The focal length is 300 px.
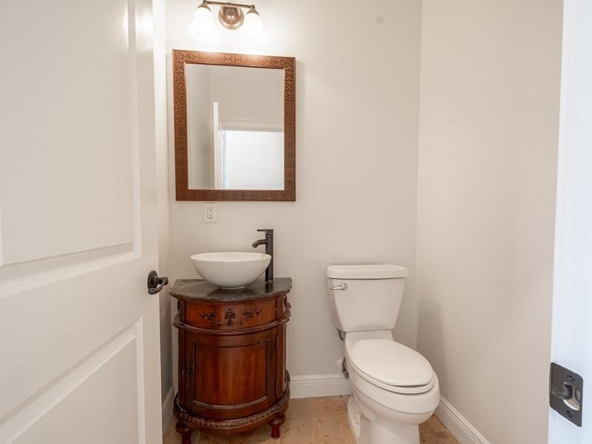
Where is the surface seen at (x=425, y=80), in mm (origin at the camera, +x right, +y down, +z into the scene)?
(783, -860, 1874)

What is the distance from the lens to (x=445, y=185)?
1.70 metres

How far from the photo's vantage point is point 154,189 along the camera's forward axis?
0.93 metres

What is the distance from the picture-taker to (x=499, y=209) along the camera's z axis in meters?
1.33

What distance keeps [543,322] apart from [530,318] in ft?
0.17

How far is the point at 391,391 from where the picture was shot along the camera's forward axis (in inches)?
47.9

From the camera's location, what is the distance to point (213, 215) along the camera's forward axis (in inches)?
69.6

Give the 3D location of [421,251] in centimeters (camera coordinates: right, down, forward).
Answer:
(79, 18, 193)

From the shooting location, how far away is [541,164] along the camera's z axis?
1150 mm

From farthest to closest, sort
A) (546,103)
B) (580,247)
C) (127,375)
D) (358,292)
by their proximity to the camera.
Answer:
(358,292)
(546,103)
(127,375)
(580,247)

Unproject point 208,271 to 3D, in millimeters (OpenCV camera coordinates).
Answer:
(-422, 238, 1428)

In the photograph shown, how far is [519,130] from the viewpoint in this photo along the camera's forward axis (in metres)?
1.24

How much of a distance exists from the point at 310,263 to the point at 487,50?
53.8 inches

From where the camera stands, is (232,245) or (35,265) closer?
(35,265)

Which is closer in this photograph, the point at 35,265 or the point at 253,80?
the point at 35,265

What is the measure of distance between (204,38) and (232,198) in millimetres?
923

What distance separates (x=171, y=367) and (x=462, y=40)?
238 cm

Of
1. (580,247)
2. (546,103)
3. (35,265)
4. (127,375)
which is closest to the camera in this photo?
(580,247)

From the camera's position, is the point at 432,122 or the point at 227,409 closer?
the point at 227,409

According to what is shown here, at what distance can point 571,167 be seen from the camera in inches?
14.4

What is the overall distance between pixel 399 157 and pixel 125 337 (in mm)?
1755

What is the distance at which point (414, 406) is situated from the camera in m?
1.19

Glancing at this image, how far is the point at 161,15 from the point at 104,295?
1.63 metres
